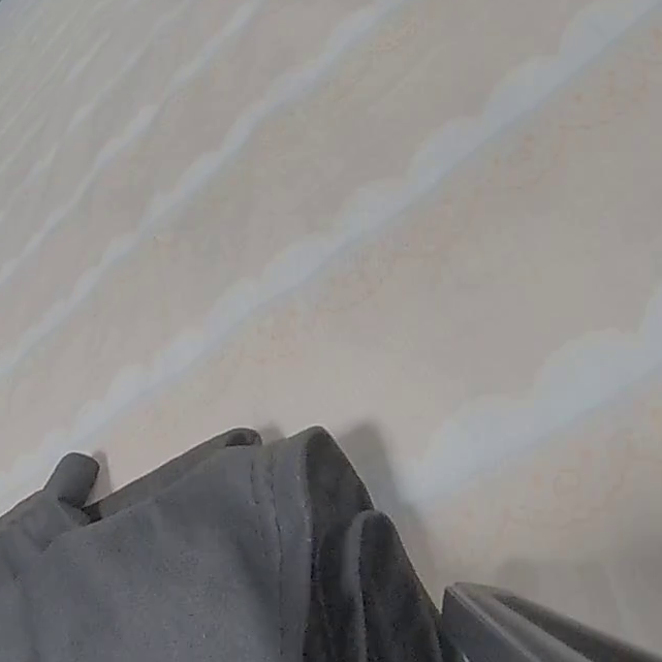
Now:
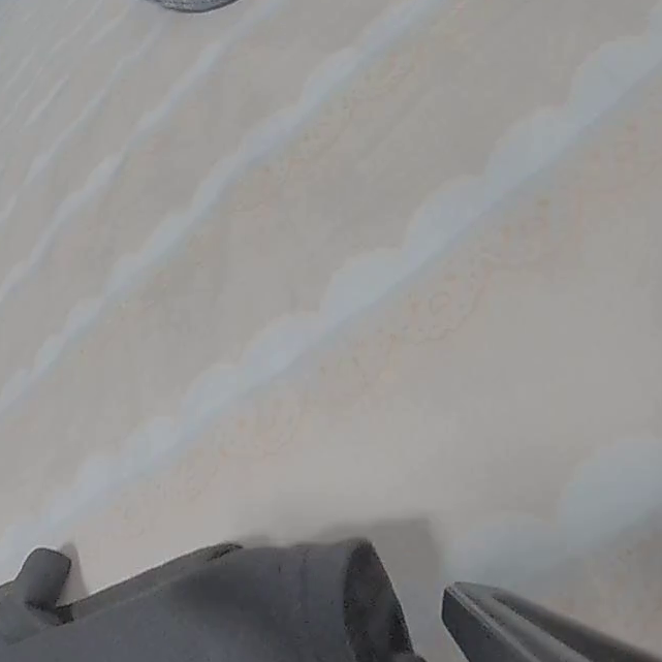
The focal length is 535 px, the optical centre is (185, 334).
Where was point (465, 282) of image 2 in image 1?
[459, 204]
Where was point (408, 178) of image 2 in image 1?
[414, 118]
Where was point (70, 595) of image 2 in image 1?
[97, 494]
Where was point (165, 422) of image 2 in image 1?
[192, 335]
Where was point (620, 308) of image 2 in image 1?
[591, 224]
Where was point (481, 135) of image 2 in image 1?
[480, 81]
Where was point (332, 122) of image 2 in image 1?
[350, 71]
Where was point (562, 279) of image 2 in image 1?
[542, 200]
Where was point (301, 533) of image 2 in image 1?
[304, 423]
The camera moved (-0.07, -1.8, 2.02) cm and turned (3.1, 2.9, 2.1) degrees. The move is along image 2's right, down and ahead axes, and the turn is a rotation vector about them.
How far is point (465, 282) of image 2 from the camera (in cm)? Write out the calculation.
Same point in image 1: (459, 204)
Lens distortion: too large to triangulate
Estimated depth ≈ 11.9 cm
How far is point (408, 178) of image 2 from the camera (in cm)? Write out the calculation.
Same point in image 1: (414, 118)
Lens distortion: too large to triangulate
Estimated depth ≈ 13.9 cm
